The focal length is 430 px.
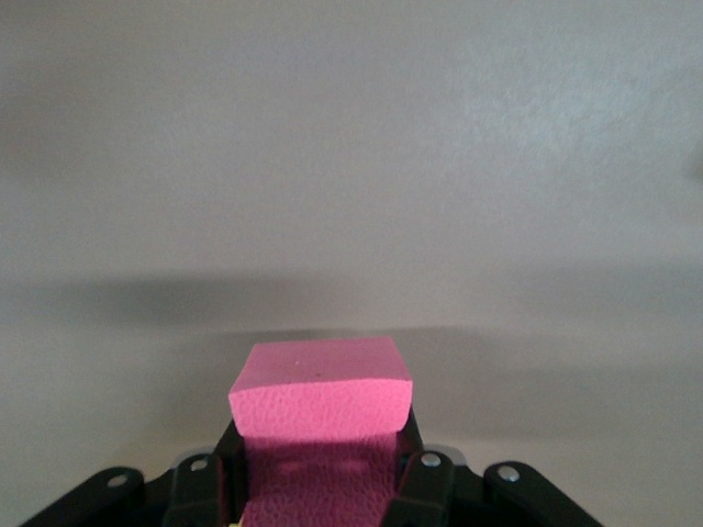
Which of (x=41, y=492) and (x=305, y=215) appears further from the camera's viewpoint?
(x=41, y=492)

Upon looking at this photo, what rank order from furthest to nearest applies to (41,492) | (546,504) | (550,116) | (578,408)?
(41,492), (578,408), (550,116), (546,504)

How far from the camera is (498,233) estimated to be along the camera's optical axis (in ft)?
0.801

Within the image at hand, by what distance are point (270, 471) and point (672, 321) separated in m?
0.242

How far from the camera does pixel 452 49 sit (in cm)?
23.2

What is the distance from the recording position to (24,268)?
0.265 meters

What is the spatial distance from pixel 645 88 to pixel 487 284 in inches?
5.35

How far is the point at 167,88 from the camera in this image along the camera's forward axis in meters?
0.244

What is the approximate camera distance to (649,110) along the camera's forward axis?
230mm

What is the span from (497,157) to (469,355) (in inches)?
4.59

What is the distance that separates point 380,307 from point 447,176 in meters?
0.086

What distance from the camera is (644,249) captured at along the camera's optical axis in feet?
0.790

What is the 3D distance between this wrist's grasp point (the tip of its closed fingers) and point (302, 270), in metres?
0.107

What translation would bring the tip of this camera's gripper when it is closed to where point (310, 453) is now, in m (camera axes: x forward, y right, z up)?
(-0.026, -0.003, -0.002)

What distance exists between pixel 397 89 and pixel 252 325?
0.162m

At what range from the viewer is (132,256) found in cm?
25.9

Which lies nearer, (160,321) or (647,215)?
(647,215)

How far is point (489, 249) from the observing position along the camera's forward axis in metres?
0.246

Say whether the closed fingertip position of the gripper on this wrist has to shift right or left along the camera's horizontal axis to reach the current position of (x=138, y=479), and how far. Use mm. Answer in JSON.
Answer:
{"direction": "left", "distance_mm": 44}

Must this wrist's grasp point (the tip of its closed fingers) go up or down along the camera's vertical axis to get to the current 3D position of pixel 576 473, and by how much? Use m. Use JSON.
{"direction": "down", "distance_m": 0.070}

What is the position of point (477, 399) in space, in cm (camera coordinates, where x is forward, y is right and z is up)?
(25.9, 7.5, -8.2)

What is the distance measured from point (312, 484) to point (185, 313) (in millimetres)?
159

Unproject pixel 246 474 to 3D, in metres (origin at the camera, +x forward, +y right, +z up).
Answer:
(0.133, -0.034, -0.066)

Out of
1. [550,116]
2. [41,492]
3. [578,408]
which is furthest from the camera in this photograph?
[41,492]

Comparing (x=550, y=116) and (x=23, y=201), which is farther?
(x=23, y=201)

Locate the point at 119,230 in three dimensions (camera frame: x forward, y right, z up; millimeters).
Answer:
(258, -143, 22)

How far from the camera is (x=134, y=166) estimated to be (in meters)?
0.251
